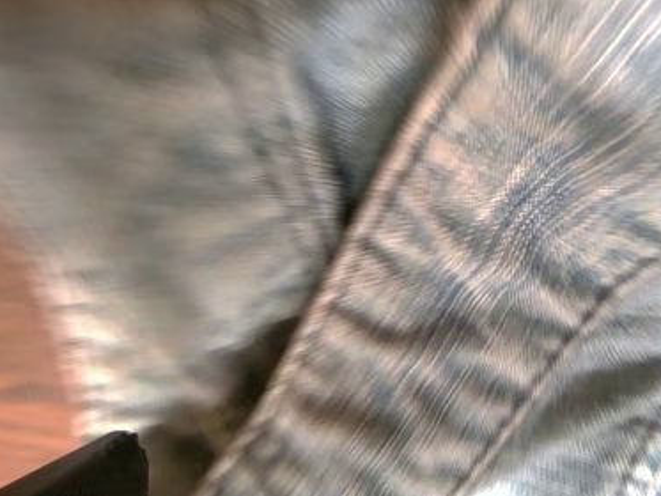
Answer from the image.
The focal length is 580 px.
| the point at (619, 314) or the point at (489, 6) in front | point at (489, 6) |
| distance from camera to the point at (575, 436) (m) | 0.143 |
| sensor-to-point at (539, 89) distance (m) | 0.088 |
| camera depth of the point at (330, 155) (m) | 0.100 |
